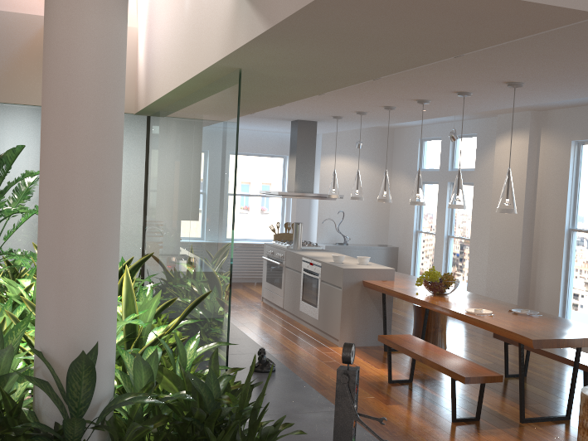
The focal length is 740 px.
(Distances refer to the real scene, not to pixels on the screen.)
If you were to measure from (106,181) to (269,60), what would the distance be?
42.6 inches

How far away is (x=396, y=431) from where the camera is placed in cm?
504

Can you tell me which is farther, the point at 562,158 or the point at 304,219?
the point at 304,219

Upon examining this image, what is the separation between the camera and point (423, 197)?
6920 mm

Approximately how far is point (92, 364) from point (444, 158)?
8681 mm

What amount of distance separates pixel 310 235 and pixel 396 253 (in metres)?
1.48

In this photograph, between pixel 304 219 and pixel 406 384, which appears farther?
pixel 304 219

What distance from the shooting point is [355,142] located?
40.2 ft

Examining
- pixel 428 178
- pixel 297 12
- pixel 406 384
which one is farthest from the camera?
pixel 428 178

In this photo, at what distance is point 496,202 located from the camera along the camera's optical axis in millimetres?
9332

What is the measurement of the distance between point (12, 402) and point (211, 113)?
2201mm

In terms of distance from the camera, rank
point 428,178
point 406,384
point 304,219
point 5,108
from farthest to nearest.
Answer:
point 304,219, point 428,178, point 5,108, point 406,384

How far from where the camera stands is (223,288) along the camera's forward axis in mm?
4120

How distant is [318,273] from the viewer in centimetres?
831

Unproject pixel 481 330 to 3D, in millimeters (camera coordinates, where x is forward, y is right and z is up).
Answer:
(8982, 2316, -1358)

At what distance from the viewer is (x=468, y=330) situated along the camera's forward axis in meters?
8.94

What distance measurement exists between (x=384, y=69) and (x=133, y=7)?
4.32 m

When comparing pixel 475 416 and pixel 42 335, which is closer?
pixel 42 335

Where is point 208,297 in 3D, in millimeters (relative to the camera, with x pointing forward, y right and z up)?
(4477, -517, -466)

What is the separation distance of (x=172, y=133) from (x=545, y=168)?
4768 millimetres

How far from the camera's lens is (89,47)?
2.95 m

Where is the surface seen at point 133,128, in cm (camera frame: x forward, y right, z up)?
(729, -157, 90)

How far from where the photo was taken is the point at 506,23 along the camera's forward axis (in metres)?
2.57
